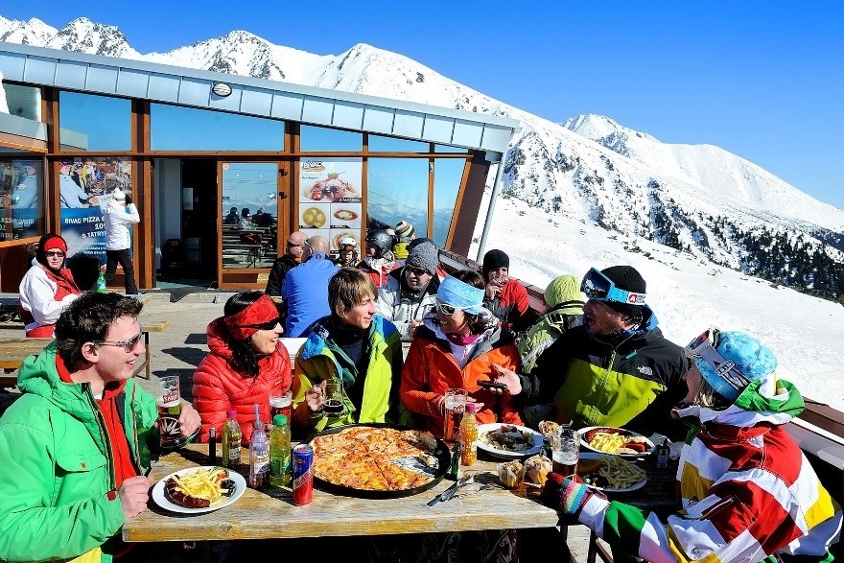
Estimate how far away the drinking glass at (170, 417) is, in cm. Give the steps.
Opposite edges: (168, 376), (173, 448)
True size ≈ 34.7 cm
Apparent size = √((173 - 168)² + (448 - 376)²) = 72 px
Focal length ≈ 580 px
Depth = focal length × true size / apparent size = 580 × 34.7 / 72 = 279.5 cm
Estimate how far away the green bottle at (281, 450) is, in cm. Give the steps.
Opposite edges: (280, 414), (280, 486)
True size ≈ 30.8 cm
Apparent size = 486 - 414 = 72 px
Depth = focal length × true size / apparent size = 580 × 30.8 / 72 = 248.1 cm
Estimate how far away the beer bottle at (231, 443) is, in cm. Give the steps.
Opposite edges: (231, 408), (231, 468)
True size ≈ 27.1 cm
Apparent size = 468 - 408 = 60 px
Depth = focal length × true size / apparent size = 580 × 27.1 / 60 = 262.0 cm
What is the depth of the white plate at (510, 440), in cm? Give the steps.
Opposite edges: (477, 437), (544, 444)
True size ≈ 33.4 cm
Apparent size = √((544 - 477)² + (444 - 437)²) = 67 px
Depth = focal length × true size / apparent size = 580 × 33.4 / 67 = 289.1 cm
